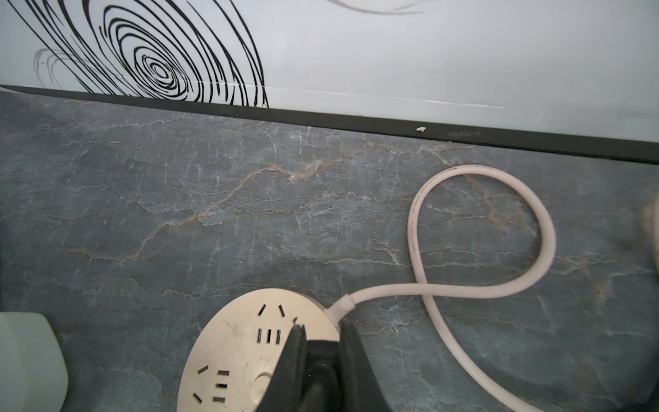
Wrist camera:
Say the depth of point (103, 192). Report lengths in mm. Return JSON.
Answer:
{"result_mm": 251}
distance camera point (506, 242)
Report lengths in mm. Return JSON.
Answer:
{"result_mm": 178}
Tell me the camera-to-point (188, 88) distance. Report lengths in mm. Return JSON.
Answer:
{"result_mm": 309}
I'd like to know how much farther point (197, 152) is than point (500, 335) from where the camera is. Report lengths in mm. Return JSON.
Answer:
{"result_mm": 99}
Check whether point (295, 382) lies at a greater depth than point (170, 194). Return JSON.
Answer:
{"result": false}
